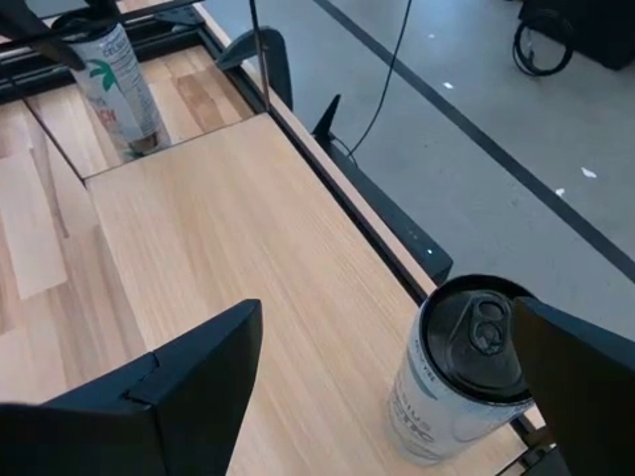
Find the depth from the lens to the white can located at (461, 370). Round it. roughly 6 in
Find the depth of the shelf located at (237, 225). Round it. roughly 15 in
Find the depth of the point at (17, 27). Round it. roughly 13 in
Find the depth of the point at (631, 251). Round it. roughly 54 in
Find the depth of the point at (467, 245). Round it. roughly 56 in
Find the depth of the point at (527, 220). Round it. roughly 58 in
